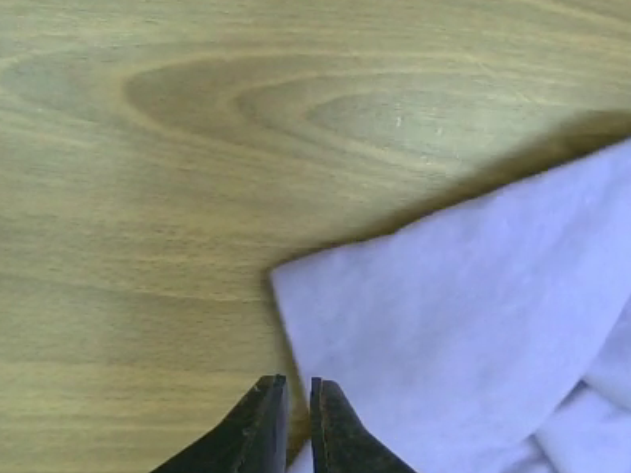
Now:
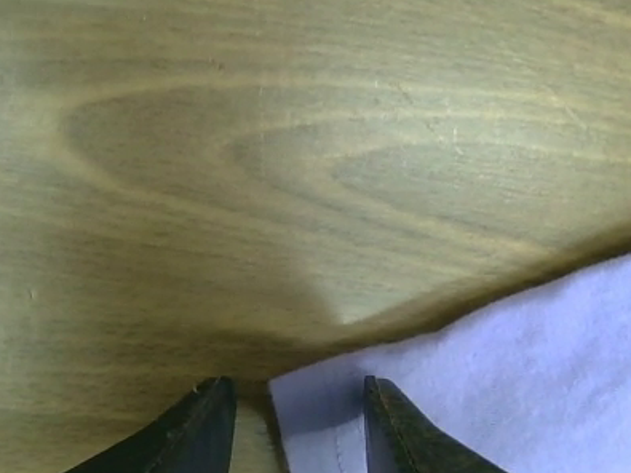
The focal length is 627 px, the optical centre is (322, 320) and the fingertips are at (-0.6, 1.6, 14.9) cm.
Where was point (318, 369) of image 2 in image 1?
[304, 263]
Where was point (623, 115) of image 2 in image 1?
[526, 66]
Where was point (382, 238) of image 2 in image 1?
[347, 163]
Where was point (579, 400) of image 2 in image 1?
[506, 283]
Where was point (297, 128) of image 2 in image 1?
[281, 85]
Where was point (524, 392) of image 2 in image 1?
[462, 277]
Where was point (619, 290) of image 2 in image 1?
[537, 198]
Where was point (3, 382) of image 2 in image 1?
[88, 266]
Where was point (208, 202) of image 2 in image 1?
[221, 138]
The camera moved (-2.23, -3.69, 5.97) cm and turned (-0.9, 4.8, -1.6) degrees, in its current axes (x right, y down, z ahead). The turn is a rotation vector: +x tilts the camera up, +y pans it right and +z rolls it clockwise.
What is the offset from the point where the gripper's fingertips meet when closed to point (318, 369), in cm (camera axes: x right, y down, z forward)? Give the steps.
Same point in image 1: (304, 263)
Lens distortion: small
Without the rotation = (304, 263) rotated by (0.9, -4.8, 1.6) degrees = (253, 251)
Shift in y = 251 − 369 = -118 px
Pixels from centre = 251 − 320 = -69 px
Depth = (focal length × move down − pixels from centre × move ahead) / shift = (627 × (-3.69) − (-69) × 5.97) / (-118) = (-2313.63 − (-411.93)) / (-118) = -1901.7 / (-118) = 16.1 cm
Right of the camera = (x − centre x) × depth / focal length = (318 − 322) × 16.1 / 627 = -0.1 cm
Down from the camera = (y − centre y) × depth / focal length = (369 − 320) × 16.1 / 627 = 1.3 cm
Offset = (right, down, depth) − fingertips = (-0.1, 1.3, 16.1) − (-0.6, 1.6, 14.9) = (0.5, -0.3, 1.2) cm
If I closed now, would that point be between the fingertips? maybe
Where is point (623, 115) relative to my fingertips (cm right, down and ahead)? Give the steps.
Same point in image 1: (526, 66)
Lens distortion: small
Without the rotation = (526, 66) rotated by (0.9, -4.8, 1.6) degrees = (477, 66)
Shift in x = 477 − 623 = -146 px
Pixels from centre = 477 − 322 = 155 px
Depth = (focal length × move right − pixels from centre × move ahead) / shift = (627 × (-2.23) − 155 × 5.97) / (-146) = (-1398.21 − 925.35) / (-146) = -2323.56 / (-146) = 15.9 cm
Right of the camera = (x − centre x) × depth / focal length = (623 − 322) × 15.9 / 627 = 7.6 cm
Down from the camera = (y − centre y) × depth / focal length = (115 − 320) × 15.9 / 627 = -5.2 cm
Offset = (right, down, depth) − fingertips = (7.6, -5.2, 15.9) − (-0.6, 1.6, 14.9) = (8.2, -6.8, 1.0) cm
If I closed now, would that point be between the fingertips? no
